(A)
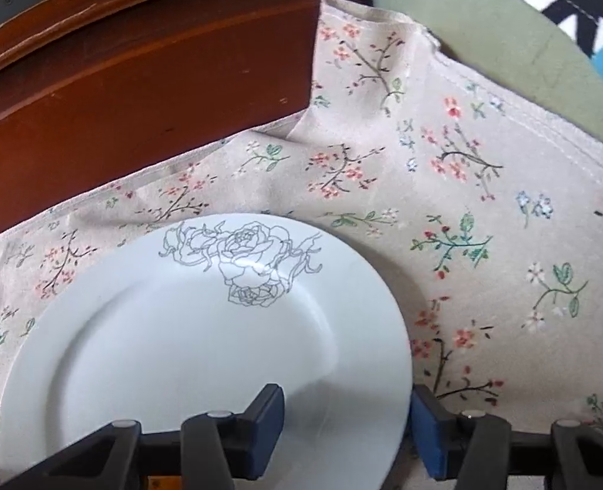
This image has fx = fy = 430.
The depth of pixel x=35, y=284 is 0.265 m.
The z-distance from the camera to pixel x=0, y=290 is 0.272 m.
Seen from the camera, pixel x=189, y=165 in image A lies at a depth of 0.325 m.
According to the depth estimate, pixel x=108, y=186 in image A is 0.319 m from the camera.
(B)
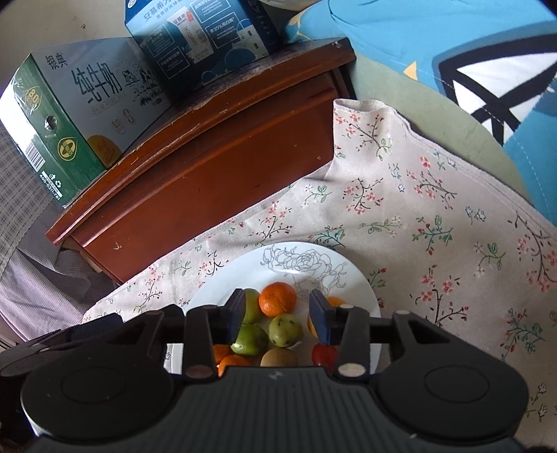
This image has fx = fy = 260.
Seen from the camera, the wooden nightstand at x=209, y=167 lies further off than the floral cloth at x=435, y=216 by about 0.088 m.
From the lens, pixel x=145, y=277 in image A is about 0.203 m away.
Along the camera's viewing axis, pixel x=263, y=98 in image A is 0.312 m out.
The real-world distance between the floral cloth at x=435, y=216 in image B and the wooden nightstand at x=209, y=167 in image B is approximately 0.255 m.
